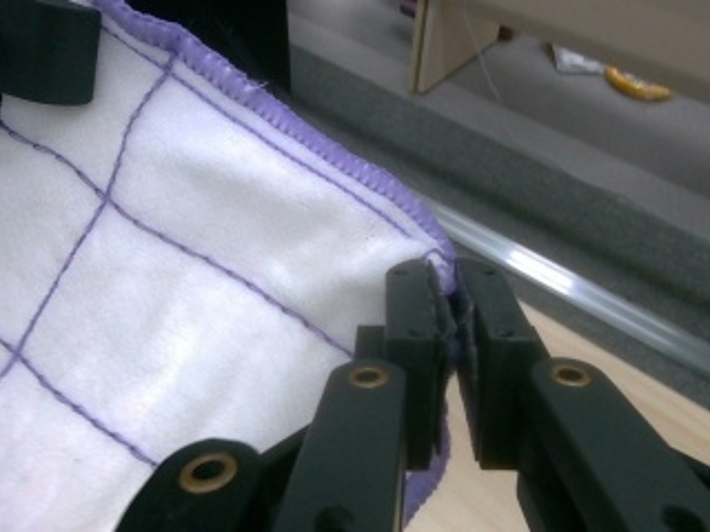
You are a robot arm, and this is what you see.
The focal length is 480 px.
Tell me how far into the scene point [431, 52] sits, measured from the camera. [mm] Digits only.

1598

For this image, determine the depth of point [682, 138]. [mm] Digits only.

1618

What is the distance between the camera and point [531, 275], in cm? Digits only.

122

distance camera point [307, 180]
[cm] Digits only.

10

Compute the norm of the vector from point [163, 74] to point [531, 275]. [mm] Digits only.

1222

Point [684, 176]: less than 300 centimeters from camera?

Yes

